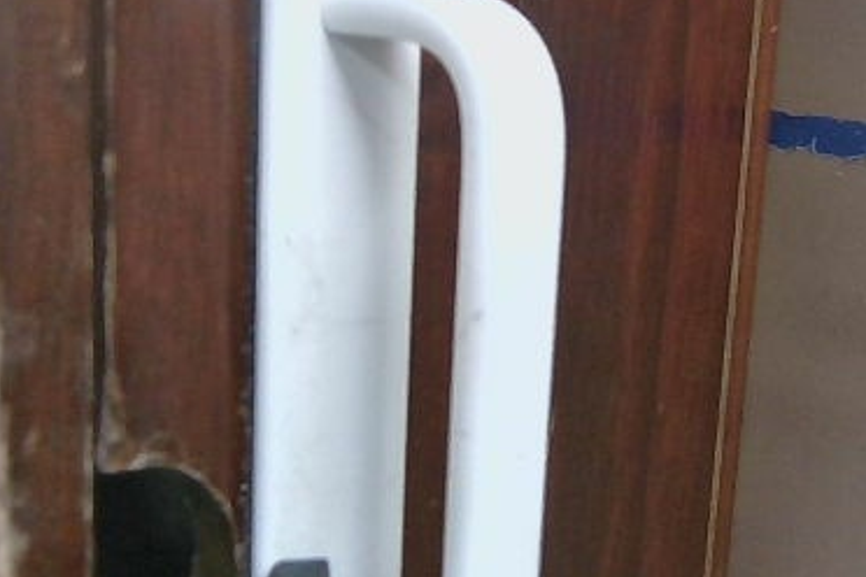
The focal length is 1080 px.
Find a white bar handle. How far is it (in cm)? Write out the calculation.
Pixel: (352, 10)
Edges: (259, 281), (555, 286)
Span in the image = sqrt((555 - 259)^2 + (286 - 281)^2) = 296 px
Real span: about 3.9 cm
Depth = focal length * real span / span in the image = 1080 * 3.9 / 296 = 14.2 cm
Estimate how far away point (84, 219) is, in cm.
12.2
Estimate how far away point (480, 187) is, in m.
0.13
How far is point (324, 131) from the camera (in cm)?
14.5
